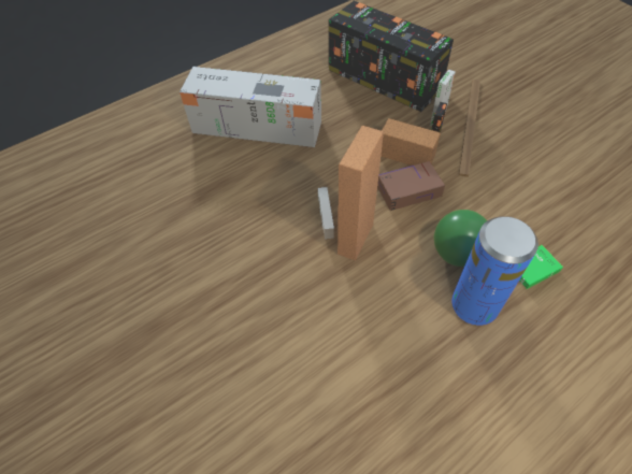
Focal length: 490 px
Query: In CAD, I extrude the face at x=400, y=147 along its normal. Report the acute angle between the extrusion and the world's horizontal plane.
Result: 0°.
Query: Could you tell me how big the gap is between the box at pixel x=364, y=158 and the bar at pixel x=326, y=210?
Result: 0.014 meters.
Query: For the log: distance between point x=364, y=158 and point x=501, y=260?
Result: 0.159 meters.
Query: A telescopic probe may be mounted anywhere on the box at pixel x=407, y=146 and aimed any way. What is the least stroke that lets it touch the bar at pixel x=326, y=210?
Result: 0.105 meters.
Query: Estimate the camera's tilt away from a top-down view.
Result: 36°.
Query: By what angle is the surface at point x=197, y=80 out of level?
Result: 0°.
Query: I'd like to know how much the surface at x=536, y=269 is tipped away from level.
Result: 0°.
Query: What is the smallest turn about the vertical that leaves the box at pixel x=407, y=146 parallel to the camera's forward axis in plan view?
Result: 63°.
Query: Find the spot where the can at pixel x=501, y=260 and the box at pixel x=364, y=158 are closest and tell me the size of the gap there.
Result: 0.121 meters.
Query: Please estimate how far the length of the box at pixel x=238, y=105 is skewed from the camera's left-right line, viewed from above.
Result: 11°.
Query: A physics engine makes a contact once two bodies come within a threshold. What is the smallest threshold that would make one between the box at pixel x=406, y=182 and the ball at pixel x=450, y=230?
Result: 0.057 meters.
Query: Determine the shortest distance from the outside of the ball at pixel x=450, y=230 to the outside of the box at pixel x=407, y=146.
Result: 0.107 meters.
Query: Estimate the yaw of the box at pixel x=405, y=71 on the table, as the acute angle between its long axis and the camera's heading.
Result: 50°.
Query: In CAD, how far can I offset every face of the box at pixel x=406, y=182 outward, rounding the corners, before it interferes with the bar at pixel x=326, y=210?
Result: 0.070 meters.
